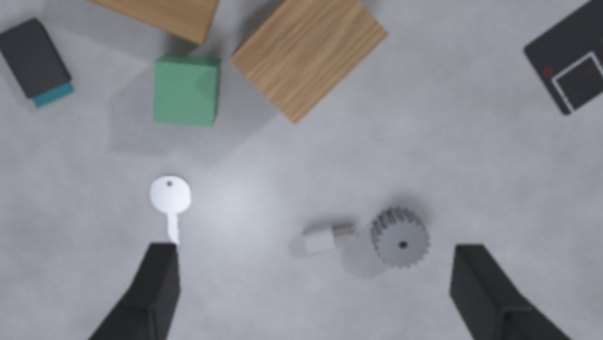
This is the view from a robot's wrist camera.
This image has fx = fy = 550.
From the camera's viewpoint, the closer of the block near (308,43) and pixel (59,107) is the block near (308,43).
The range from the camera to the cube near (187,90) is 0.31 m.
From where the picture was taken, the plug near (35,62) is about 0.32 m away.
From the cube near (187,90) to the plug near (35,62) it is 0.10 m.
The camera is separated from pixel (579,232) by 0.39 m.
